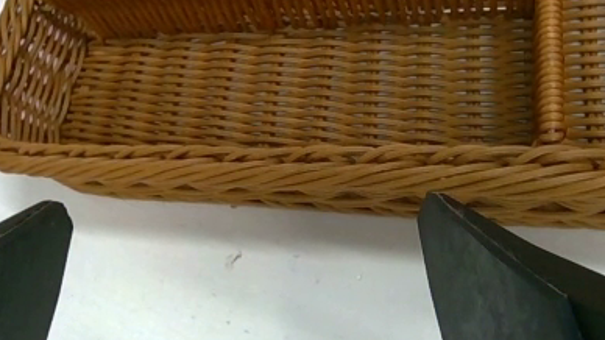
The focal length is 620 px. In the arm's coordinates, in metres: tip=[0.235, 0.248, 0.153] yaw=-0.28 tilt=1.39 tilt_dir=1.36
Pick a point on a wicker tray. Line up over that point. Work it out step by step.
Wicker tray: pixel (379, 114)
Spot straight below the gripper: (369, 319)
Offset right in the picture ≈ 0.016 m
Offset up in the picture ≈ 0.090 m
Picture right, in the arm's axes = (cos(yaw), sin(yaw)) = (cos(-0.28), sin(-0.28)) = (0.961, -0.276)
Picture up, in the arm's axes = (-sin(yaw), cos(yaw)) = (0.276, 0.961)
Move = offset right · picture right + offset up · picture up = 0.016 · (0.961, -0.276) + 0.090 · (0.276, 0.961) = (0.040, 0.082) m
New position = tip + move = (0.235, 0.248) + (0.040, 0.082) = (0.275, 0.330) m
Length of the move = √(0.040² + 0.082²) = 0.091 m
Lined up before the move (within 0.02 m)? 0.091 ≥ 0.02, so no
